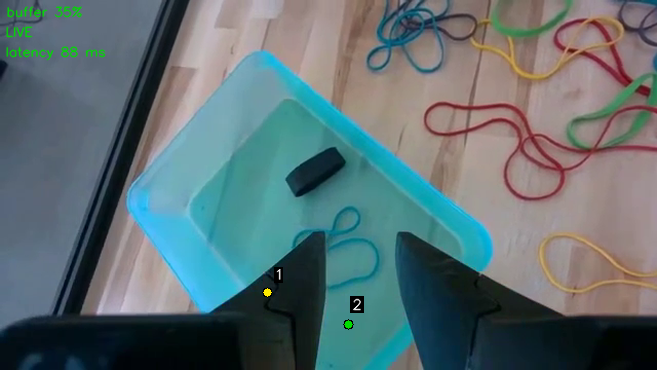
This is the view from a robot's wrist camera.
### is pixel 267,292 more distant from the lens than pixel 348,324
No

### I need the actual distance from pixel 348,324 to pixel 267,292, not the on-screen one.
~236 mm

